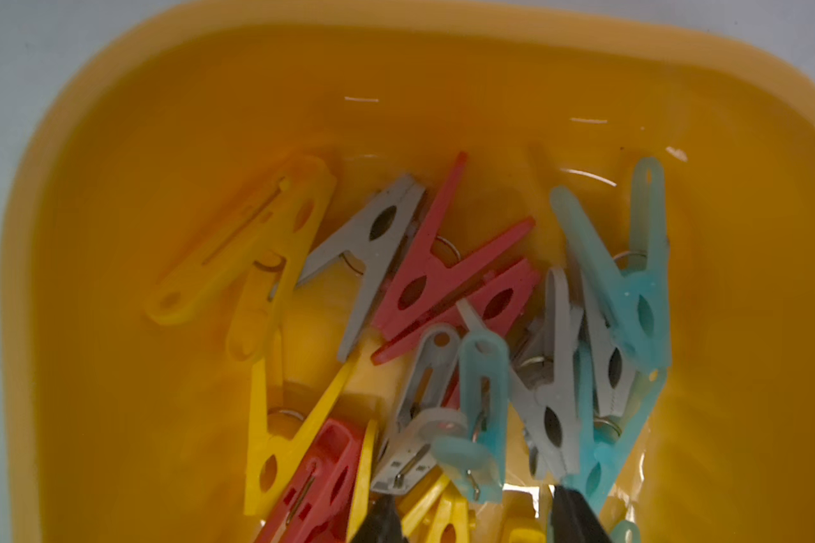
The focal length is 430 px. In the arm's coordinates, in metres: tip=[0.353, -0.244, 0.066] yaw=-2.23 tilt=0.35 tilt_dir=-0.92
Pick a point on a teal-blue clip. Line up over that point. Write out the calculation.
Teal-blue clip: pixel (469, 459)
Where the gripper would land: (453, 453)
Gap right in the image ≈ 0.004 m
Gap up in the image ≈ -0.002 m
Image right, in the arm's axes = (cos(yaw), sin(yaw)) = (cos(-2.23), sin(-2.23)) = (-0.612, -0.790)
Image up, in the arm's axes = (-sin(yaw), cos(yaw)) = (0.790, -0.612)
Move = gap right × image right + gap up × image up = 0.004 × (-0.612, -0.790) + (-0.002) × (0.790, -0.612) = (-0.004, -0.002) m
Goal = tip + move = (0.353, -0.244) + (-0.004, -0.002) = (0.349, -0.246) m
Length of the move = √((-0.004)² + (-0.002)²) = 0.004 m
Lined up already (within 0.02 m)? 0.004 < 0.02, so yes
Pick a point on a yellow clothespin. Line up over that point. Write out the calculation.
Yellow clothespin: pixel (256, 246)
Where the gripper would land: (453, 453)
Gap right in the image ≈ -0.051 m
Gap up in the image ≈ 0.053 m
Image right, in the arm's axes = (cos(yaw), sin(yaw)) = (cos(-2.23), sin(-2.23)) = (-0.612, -0.790)
Image up, in the arm's axes = (-sin(yaw), cos(yaw)) = (0.790, -0.612)
Move = gap right × image right + gap up × image up = -0.051 × (-0.612, -0.790) + 0.053 × (0.790, -0.612) = (0.073, 0.008) m
Goal = tip + move = (0.353, -0.244) + (0.073, 0.008) = (0.426, -0.236) m
Length of the move = √(0.073² + 0.008²) = 0.073 m
Lined up already (within 0.02 m)? 0.073 ≥ 0.02, so no
